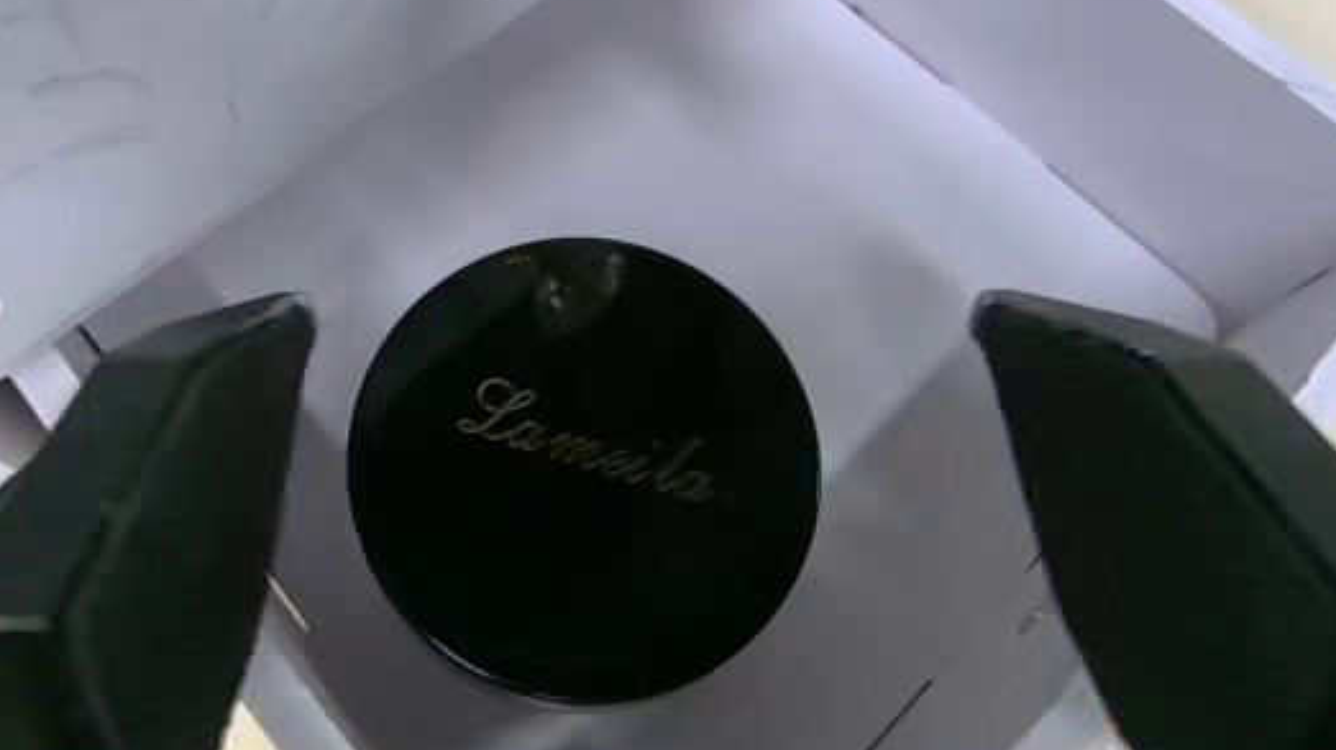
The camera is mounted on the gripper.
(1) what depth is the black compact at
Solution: approximately 104 mm
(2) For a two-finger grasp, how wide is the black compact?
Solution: approximately 50 mm
